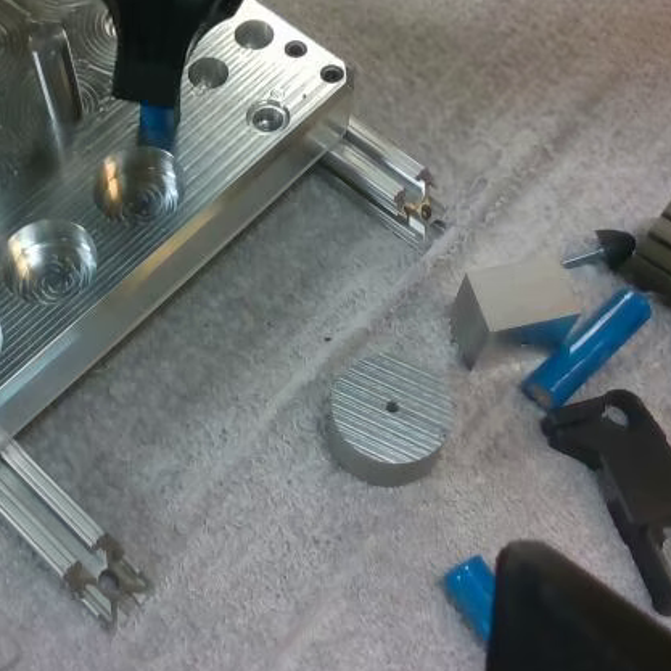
Putting the black bracket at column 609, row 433 and the ridged metal disc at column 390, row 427 in a lunchbox without changing their sideways order in the image, on which side does the ridged metal disc end up: left or right? -> left
If the ridged metal disc is towed to the left on screen, is it being pulled toward the small metal block at column 518, row 301? -> no
